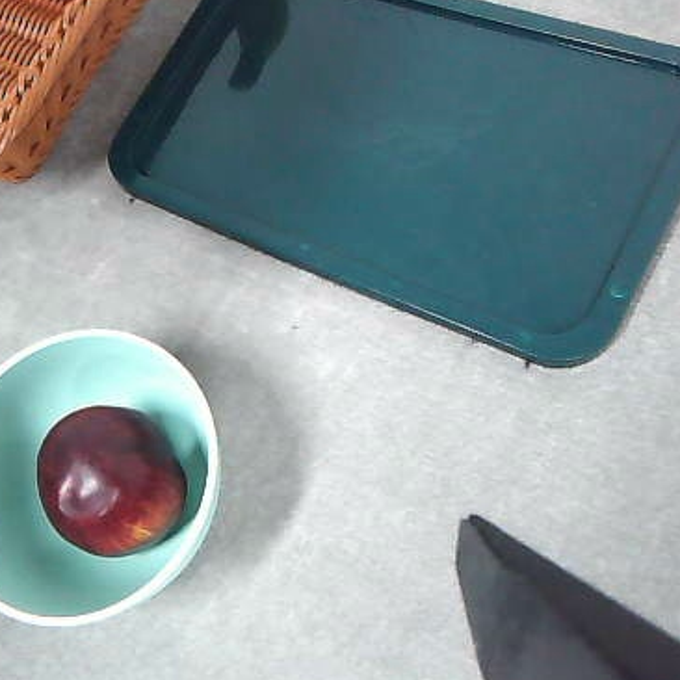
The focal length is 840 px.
The real-world width of the plum @ (112, 480) is close to 0.056 m.
The distance between the camera and the plum @ (112, 480) comes out to 0.328 m.
The estimate for the length of the dark green tray @ (424, 145) is 0.272 m.
The straight-line distance between the plum @ (112, 480) and the grey worktop @ (396, 517) is 0.119 m.
Measured from the camera, the closer of the grey worktop @ (396, 517) and the dark green tray @ (424, 145) is the grey worktop.
